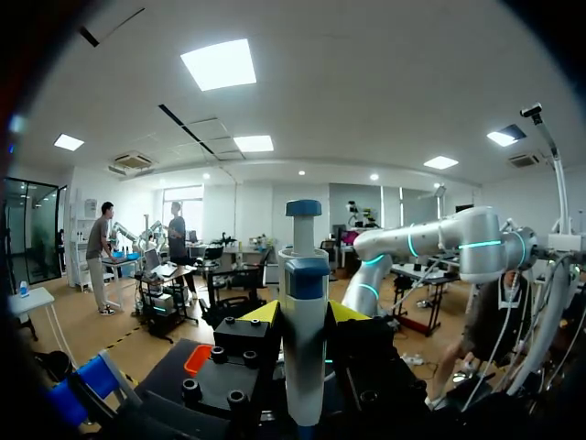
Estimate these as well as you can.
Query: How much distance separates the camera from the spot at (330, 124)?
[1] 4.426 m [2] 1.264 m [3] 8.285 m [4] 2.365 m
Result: [4]
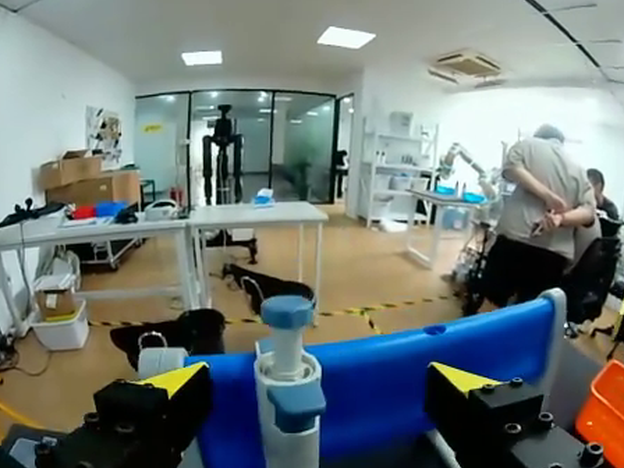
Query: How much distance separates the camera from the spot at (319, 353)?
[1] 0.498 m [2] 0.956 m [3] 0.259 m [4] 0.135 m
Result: [4]
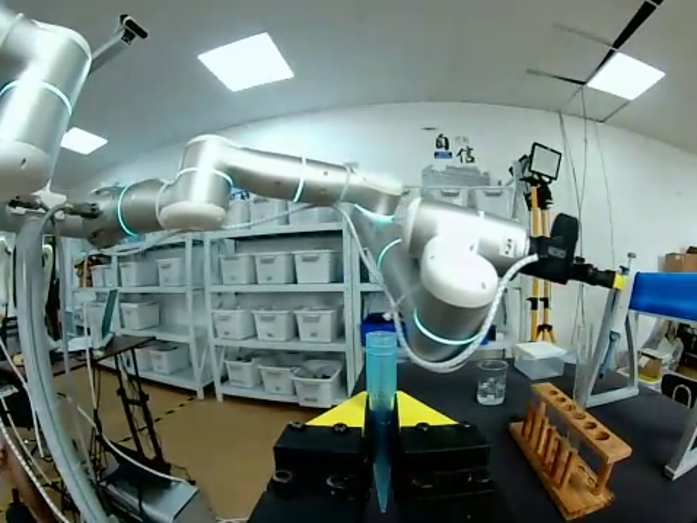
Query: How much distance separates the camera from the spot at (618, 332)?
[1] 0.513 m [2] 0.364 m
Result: [2]
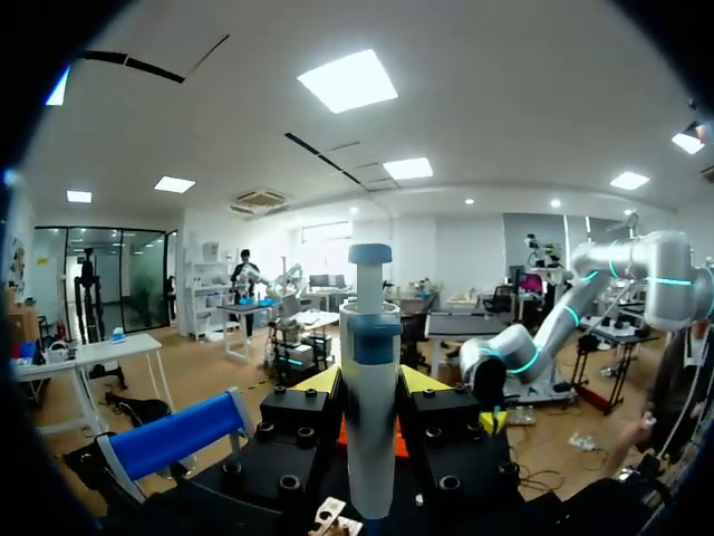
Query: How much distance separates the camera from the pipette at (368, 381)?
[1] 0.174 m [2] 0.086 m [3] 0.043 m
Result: [2]
